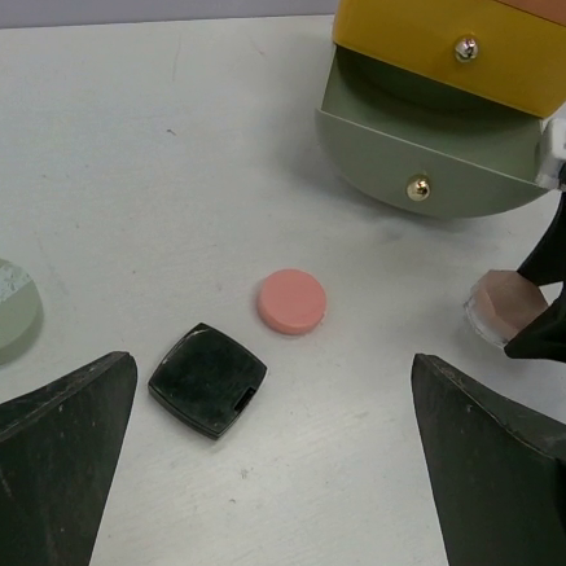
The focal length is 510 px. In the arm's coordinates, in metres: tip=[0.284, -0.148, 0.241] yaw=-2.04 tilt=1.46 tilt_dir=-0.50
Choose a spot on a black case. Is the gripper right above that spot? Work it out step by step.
Black case: at (206, 378)
Where the gripper would land: (199, 512)
Error right in the image ~ -0.005 m
Error up in the image ~ 0.085 m
Image right, in the arm's axes = (cos(yaw), sin(yaw)) = (cos(-2.04), sin(-2.04)) = (-0.452, -0.892)
Image up, in the arm's axes = (-sin(yaw), cos(yaw)) = (0.892, -0.452)
Move = error right * image right + error up * image up = -0.005 * (-0.452, -0.892) + 0.085 * (0.892, -0.452) = (0.078, -0.034) m
New position = tip + move = (0.284, -0.148) + (0.078, -0.034) = (0.362, -0.182) m
Distance to move = sqrt(0.078**2 + (-0.034)**2) = 0.085 m
Lined up (within 0.02 m)? 0.085 >= 0.02, so no
